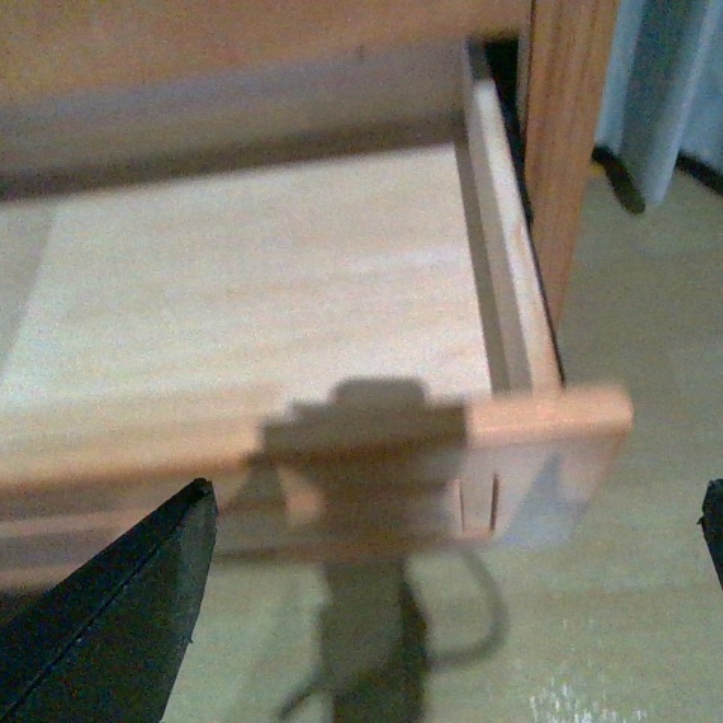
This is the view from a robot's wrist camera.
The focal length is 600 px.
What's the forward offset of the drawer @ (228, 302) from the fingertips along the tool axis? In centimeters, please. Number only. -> 25.3
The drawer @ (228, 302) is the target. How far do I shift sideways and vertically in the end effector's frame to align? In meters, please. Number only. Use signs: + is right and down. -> -0.116, 0.075
